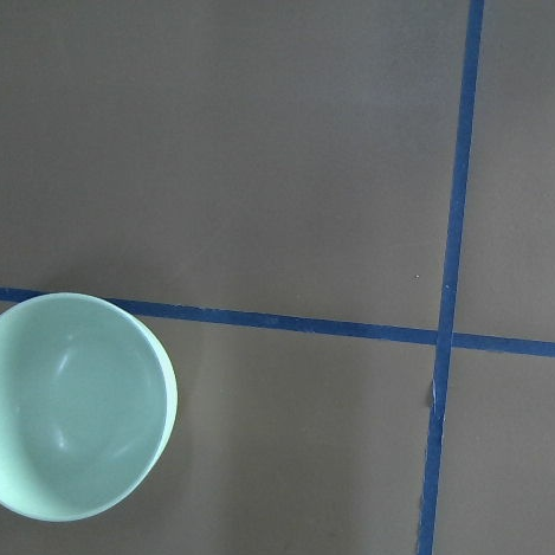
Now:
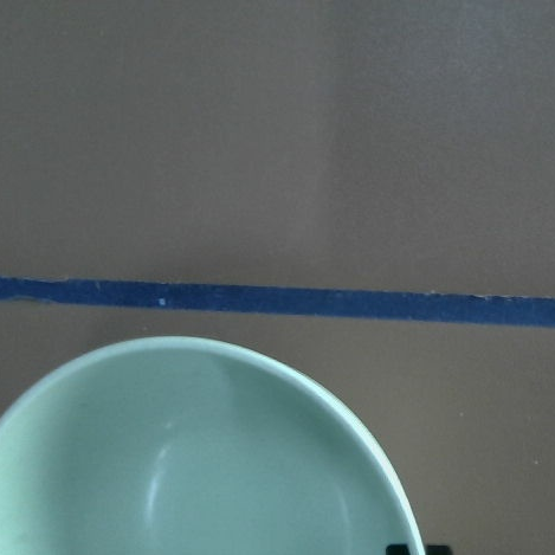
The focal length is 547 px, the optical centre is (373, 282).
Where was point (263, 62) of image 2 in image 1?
[104, 181]
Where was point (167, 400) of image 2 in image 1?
[35, 349]
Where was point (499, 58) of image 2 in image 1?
[220, 192]
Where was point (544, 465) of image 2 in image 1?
[224, 391]
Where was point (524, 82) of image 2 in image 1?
[230, 204]
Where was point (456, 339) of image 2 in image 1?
[187, 328]
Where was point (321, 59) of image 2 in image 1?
[133, 183]
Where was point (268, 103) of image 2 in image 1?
[104, 203]
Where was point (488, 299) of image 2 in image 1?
[204, 309]
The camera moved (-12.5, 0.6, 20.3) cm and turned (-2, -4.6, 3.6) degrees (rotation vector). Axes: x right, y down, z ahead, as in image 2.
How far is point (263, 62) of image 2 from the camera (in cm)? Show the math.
Same point in image 1: (104, 181)
Lens distortion: small
Without the rotation = (104, 181) rotated by (2, 4.6, -3.6) degrees = (149, 180)
Disparity in y = 180 − 62 = 118 px
Pixels from centre = 180 − 282 = -102 px
Depth = (focal length × move down − pixels from centre × move ahead) ÷ disparity = (547 × 0.6 − (-102) × 20.3) ÷ 118 = (328.2 − (-2070.6)) ÷ 118 = 2398.8 ÷ 118 = 20.3 cm
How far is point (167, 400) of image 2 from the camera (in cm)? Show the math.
Same point in image 1: (35, 349)
Lens distortion: small
Without the rotation = (35, 349) rotated by (2, 4.6, -3.6) degrees = (98, 346)
Disparity in x = 98 − 167 = -69 px
Pixels from centre = 98 − 373 = -275 px
Depth = (focal length × move right − pixels from centre × move ahead) ÷ disparity = (547 × (-12.5) − (-275) × 20.3) ÷ (-69) = (-6837.5 − (-5582.5)) ÷ (-69) = -1255 ÷ (-69) = 18.2 cm
